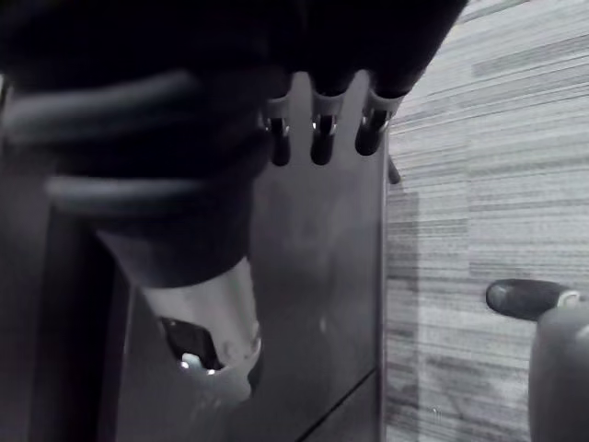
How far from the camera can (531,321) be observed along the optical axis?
0.514 meters

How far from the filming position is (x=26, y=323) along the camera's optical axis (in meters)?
0.081

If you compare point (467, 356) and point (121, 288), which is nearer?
point (121, 288)

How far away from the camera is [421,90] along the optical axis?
2.343 feet

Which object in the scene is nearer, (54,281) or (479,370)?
(54,281)

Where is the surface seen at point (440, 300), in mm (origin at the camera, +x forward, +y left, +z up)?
(608, -337, -151)

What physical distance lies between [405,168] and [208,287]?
2.423 feet

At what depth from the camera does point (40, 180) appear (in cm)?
8.3

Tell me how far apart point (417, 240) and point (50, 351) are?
69.2 cm

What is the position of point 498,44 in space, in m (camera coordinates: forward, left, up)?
(0.633, -0.489, 0.431)

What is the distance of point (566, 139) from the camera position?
53.9cm

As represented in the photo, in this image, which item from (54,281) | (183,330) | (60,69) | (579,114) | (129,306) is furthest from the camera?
(579,114)

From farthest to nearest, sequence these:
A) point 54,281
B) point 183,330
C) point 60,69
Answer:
point 54,281 > point 183,330 > point 60,69

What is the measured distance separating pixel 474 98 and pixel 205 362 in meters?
0.809

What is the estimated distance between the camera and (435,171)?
26.15 inches

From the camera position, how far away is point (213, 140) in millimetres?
50

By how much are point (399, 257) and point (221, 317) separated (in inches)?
26.63

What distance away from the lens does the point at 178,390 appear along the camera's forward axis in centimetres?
12.2

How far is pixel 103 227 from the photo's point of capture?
0.053 m

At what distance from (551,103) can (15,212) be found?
83.0 cm

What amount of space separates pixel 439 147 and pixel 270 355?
26.47 inches

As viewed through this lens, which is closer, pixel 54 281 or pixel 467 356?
pixel 54 281

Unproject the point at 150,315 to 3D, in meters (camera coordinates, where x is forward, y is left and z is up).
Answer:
(0.113, 0.055, -0.034)
